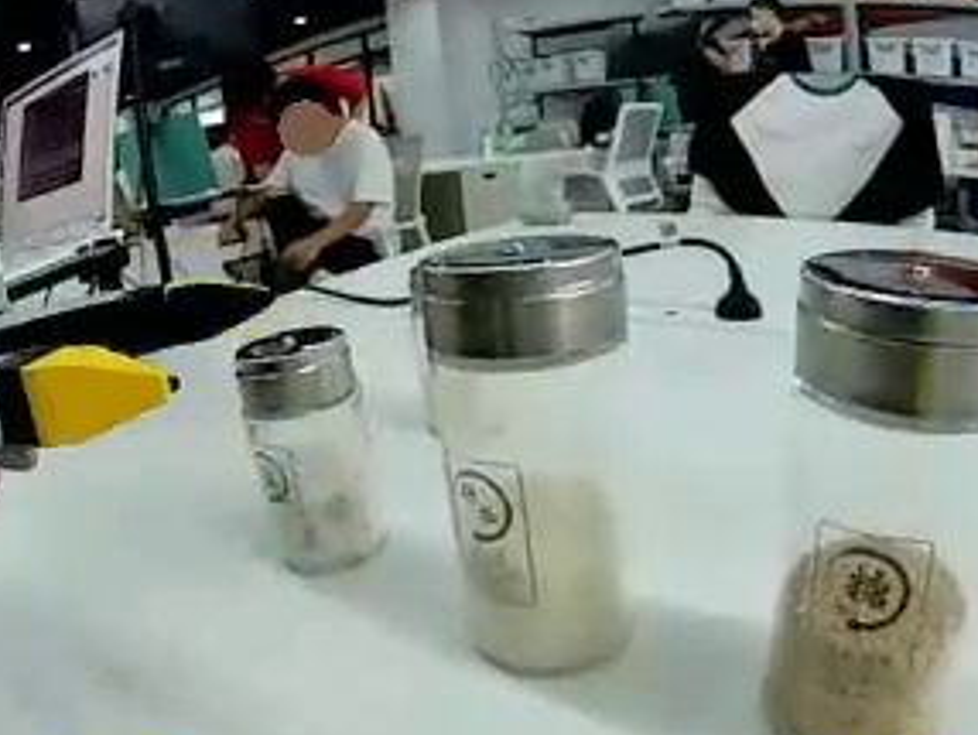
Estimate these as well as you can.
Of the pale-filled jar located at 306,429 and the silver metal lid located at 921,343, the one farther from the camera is the pale-filled jar.
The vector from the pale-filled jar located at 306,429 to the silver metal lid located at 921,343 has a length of 8 in.
